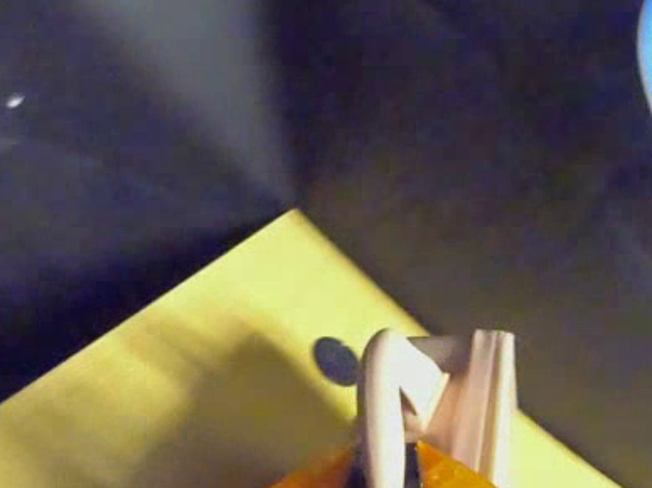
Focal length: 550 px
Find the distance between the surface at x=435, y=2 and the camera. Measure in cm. 32.7 cm
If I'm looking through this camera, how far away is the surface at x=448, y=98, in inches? 14.6 in
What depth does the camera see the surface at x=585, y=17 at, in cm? 28.3 cm
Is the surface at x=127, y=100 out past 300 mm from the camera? yes
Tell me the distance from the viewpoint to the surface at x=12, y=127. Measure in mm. 418 mm
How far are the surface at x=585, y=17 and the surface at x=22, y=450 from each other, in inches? 18.1 in
